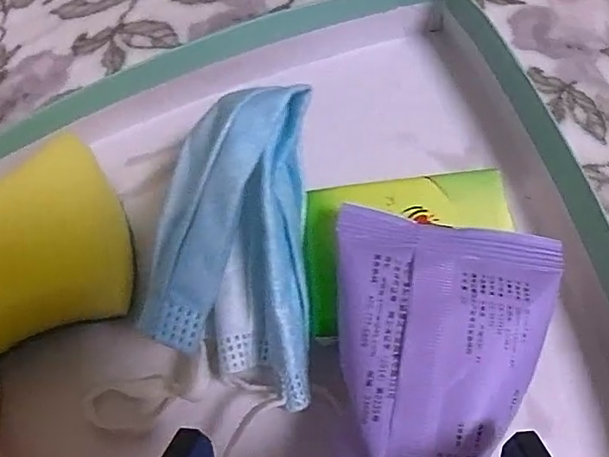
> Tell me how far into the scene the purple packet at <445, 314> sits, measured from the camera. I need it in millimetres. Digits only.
133
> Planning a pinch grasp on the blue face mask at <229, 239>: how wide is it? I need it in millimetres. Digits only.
41
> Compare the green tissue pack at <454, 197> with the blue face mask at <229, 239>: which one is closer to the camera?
blue face mask
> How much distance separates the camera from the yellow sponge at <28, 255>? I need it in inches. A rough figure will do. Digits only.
6
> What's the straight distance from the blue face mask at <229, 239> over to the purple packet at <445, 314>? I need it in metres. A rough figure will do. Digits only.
0.06
